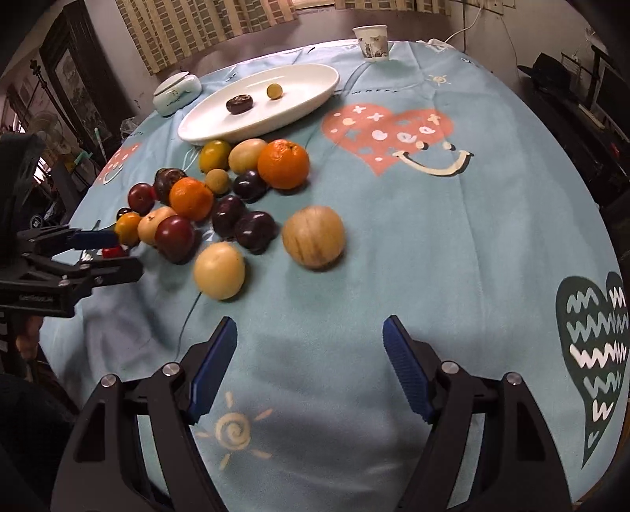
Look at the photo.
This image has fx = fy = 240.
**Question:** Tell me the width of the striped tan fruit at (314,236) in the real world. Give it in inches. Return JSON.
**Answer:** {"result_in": 1.6}

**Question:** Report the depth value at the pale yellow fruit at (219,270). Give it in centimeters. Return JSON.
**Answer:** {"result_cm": 15.0}

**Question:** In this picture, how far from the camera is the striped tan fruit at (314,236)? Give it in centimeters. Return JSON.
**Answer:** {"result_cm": 14.4}

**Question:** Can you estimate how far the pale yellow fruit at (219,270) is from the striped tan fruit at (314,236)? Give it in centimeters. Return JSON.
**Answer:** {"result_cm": 6.6}

